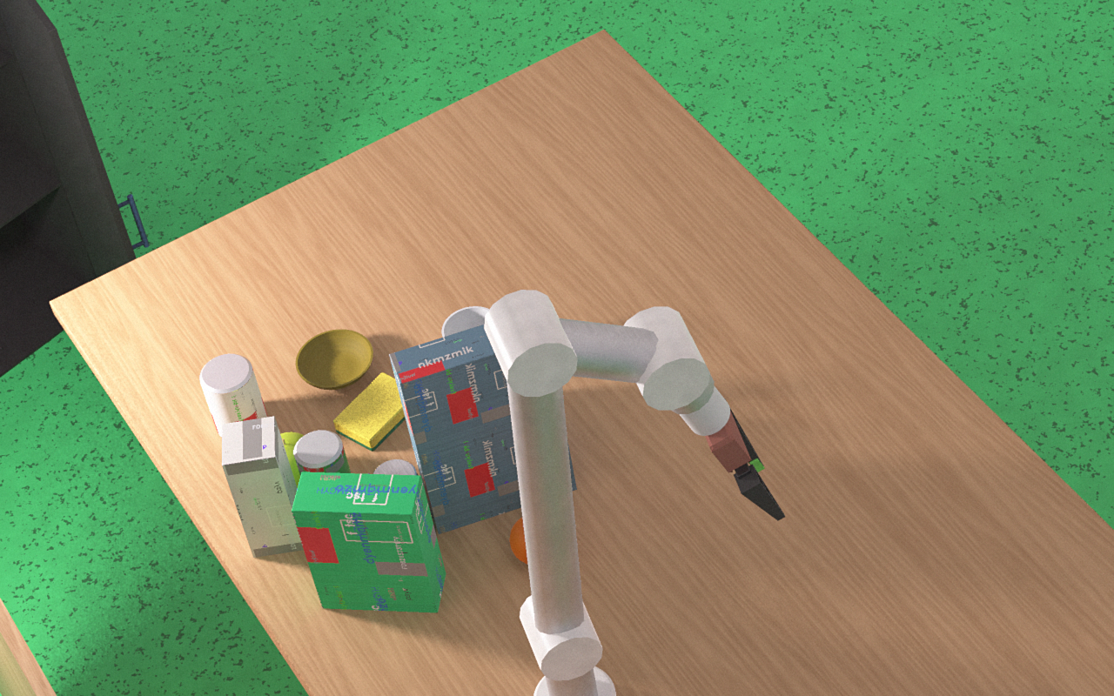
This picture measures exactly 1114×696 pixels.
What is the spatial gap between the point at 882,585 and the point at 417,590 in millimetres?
598

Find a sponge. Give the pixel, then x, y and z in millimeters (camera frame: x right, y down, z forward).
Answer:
(372, 414), at (-255, 92, 3623)

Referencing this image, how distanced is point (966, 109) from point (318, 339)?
1933mm

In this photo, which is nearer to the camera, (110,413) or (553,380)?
(553,380)

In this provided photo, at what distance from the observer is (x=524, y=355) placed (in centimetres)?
273.8

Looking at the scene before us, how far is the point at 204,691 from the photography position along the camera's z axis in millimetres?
4474

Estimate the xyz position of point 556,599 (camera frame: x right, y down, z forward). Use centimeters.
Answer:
(-0.1, 29.5, 305.9)

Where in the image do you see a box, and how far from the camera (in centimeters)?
(460, 427), 336.3 centimeters

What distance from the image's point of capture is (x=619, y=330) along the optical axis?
283.0cm

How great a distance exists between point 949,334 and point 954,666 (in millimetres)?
1637

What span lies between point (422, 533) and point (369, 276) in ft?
2.098

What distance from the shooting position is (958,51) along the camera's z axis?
17.493 feet

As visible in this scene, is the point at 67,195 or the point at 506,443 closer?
the point at 506,443

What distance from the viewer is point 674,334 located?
2.855 meters

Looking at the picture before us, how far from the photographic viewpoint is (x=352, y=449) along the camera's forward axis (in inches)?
142.45

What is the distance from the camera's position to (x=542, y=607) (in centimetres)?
307.8

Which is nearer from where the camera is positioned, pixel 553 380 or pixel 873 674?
pixel 553 380

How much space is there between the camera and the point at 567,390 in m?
3.642

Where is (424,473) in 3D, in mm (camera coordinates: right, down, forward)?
(-173, 164, 3402)
